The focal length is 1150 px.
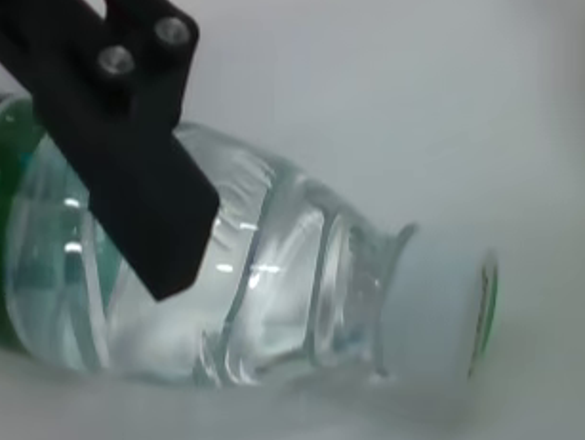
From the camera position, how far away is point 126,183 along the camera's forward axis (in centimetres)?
16.3

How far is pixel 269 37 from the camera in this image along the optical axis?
0.359 m

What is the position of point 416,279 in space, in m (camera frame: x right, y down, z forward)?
(0.025, 0.012, 0.234)

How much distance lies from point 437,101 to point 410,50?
0.077 ft

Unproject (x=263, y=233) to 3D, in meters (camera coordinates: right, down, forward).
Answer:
(-0.006, 0.003, 0.246)

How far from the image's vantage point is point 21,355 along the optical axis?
0.267 metres

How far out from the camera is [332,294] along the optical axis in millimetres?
246

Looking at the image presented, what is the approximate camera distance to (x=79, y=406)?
0.283 metres

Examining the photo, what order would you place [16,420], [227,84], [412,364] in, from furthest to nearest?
[227,84], [16,420], [412,364]

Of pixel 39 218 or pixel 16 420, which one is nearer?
pixel 39 218

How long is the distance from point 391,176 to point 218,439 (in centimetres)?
8.9

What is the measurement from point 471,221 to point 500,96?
0.047 meters

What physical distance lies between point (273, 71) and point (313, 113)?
2.3 cm

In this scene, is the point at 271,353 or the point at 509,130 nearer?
the point at 271,353

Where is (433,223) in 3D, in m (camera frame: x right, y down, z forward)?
(0.037, 0.001, 0.300)

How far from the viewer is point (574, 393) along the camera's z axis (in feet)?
0.851

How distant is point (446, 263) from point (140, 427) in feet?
0.291

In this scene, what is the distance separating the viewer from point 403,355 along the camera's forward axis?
0.237 m

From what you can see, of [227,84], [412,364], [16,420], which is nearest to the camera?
[412,364]

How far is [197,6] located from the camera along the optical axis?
0.374 m

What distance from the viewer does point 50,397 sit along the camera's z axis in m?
0.286

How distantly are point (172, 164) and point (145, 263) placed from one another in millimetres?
16

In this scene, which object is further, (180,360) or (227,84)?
(227,84)
